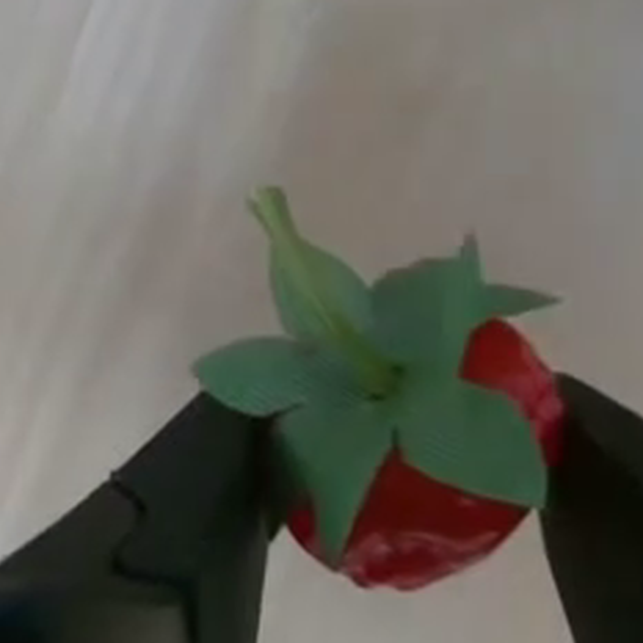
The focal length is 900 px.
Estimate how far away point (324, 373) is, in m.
0.09
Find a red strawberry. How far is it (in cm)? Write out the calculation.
Position in the image: (407, 390)
Endpoints: (326, 564), (427, 260)
Size in the image = √((427 - 326)² + (564 - 260)²) = 320 px
Actual size ≈ 3.2 cm
Distance = focal length × actual size / size in the image = 900 × 3.2 / 320 = 9.0 cm
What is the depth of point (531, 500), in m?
0.08
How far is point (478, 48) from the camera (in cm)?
11.6
